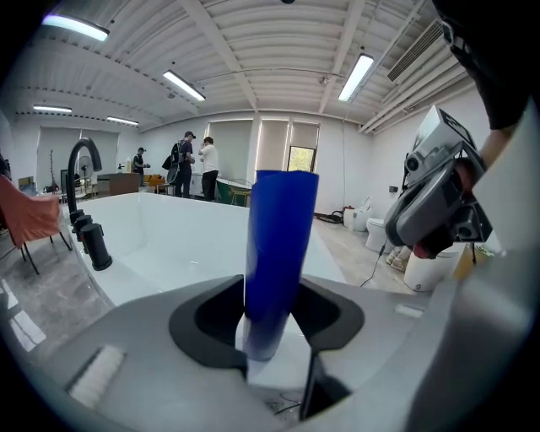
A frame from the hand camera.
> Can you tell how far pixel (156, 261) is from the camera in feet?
~2.5 ft
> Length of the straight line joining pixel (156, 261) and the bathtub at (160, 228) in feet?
~0.9 ft
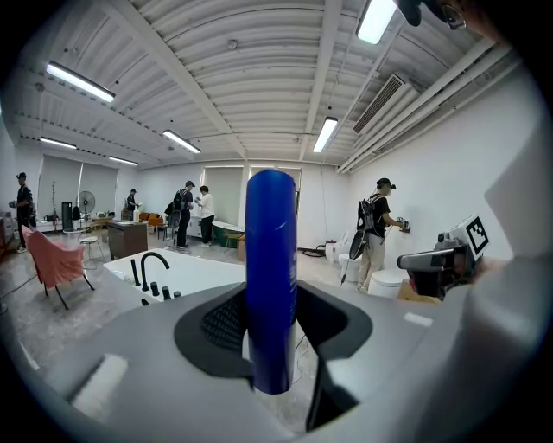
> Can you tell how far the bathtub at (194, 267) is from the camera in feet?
~4.2 ft
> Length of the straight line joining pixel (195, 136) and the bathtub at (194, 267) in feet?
~10.7 ft
